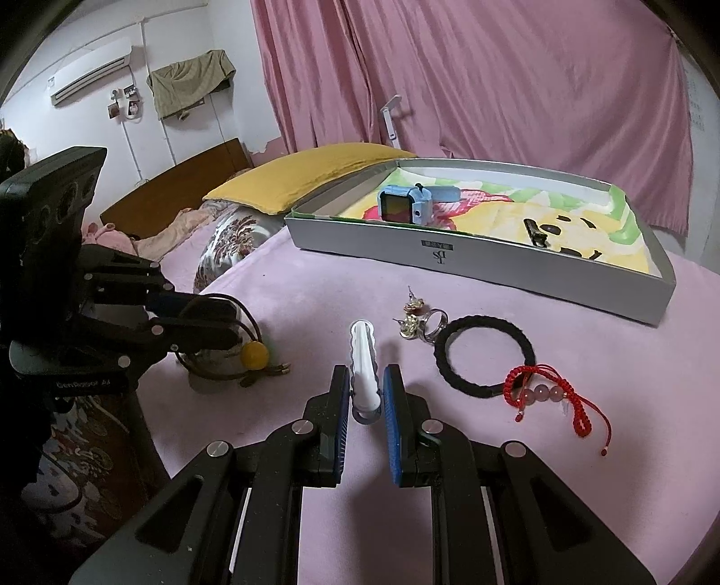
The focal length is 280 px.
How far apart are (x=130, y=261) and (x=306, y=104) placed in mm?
1870

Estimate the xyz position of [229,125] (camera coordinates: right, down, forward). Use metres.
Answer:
(-1.273, -1.717, 2.032)

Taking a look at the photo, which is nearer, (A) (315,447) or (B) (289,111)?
(A) (315,447)

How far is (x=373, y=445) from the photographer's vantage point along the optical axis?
0.388 ft

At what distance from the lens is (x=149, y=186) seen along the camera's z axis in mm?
1619

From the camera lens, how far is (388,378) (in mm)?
107

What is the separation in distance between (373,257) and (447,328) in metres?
0.105

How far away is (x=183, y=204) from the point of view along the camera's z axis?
6.275ft

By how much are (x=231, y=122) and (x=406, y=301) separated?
2846 mm

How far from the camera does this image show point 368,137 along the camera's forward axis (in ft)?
4.610

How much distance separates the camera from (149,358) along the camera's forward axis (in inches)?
4.08

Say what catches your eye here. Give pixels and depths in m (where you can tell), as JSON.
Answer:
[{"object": "blue watch", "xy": [403, 205], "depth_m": 0.242}, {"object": "grey box", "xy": [495, 270], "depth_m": 0.171}, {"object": "black hair tie", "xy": [486, 321]}, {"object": "pink curtain", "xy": [495, 90], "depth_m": 0.844}, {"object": "red bracelet", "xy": [531, 370]}, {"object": "ring", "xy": [434, 324]}]

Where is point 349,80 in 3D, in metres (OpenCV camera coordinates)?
(-0.069, -1.274, 1.202)

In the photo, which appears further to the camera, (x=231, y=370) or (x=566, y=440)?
(x=231, y=370)

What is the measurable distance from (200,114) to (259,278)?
267.4 cm

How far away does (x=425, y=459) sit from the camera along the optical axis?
0.226ft

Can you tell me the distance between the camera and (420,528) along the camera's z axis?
83 mm

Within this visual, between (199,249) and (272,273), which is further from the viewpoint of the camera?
(199,249)
